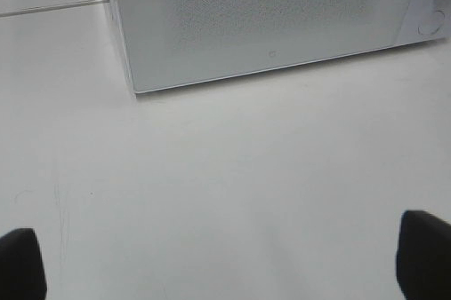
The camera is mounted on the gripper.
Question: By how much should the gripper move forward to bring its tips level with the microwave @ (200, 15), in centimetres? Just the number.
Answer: 36.9

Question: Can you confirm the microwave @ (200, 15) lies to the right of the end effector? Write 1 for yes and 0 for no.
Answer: 0

